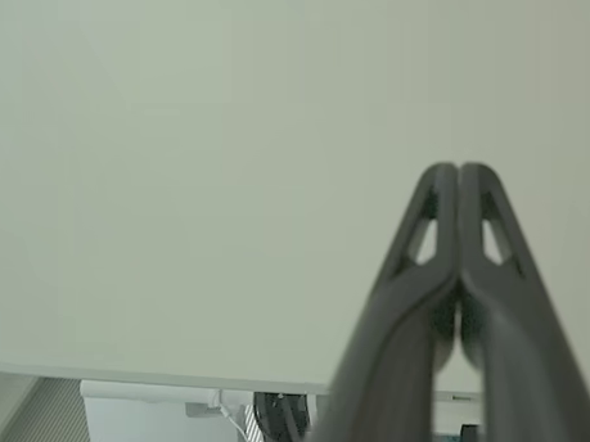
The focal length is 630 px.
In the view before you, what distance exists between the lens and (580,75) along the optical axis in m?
0.66

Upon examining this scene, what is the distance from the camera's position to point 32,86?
843 millimetres

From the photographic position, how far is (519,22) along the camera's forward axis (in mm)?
646

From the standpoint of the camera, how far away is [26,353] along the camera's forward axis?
114.1cm

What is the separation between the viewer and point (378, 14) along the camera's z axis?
0.68 meters

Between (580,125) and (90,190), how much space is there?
641 mm

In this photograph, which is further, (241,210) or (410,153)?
(241,210)

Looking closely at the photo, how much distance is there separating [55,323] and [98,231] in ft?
0.68

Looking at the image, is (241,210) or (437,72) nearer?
(437,72)

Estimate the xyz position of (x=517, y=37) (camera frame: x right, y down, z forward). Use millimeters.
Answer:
(242, -204, 656)

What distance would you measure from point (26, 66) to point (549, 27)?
61.7cm

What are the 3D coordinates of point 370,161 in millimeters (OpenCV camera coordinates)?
(93, -74, 795)

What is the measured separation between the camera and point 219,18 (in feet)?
2.41

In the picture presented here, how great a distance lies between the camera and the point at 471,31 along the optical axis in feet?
2.19

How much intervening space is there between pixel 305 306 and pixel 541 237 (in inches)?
14.14

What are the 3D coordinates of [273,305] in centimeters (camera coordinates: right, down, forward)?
(-2.7, 12.1, 97.3)

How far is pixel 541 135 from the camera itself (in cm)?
71.6

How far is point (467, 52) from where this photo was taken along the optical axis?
68.2cm

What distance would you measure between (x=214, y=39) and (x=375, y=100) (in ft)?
0.65

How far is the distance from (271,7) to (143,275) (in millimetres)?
457
